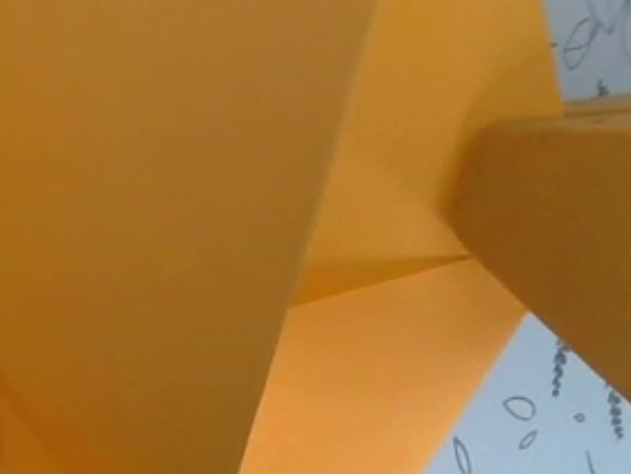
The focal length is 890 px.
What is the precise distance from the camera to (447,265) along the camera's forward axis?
0.12m

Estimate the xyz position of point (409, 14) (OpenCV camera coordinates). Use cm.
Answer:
(1.1, -2.7, 10.7)

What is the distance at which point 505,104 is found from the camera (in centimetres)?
11.8

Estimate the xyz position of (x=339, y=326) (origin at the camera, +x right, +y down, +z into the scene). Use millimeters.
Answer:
(3, 12, 117)

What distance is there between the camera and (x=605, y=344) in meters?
0.10

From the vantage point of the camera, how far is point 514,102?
11.8 centimetres

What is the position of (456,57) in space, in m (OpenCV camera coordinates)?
(0.017, -0.022, 0.112)

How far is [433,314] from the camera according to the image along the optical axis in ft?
0.41

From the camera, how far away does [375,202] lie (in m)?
0.11

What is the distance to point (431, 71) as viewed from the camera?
111mm

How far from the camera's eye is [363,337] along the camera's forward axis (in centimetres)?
12.0

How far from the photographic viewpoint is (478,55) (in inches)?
4.46
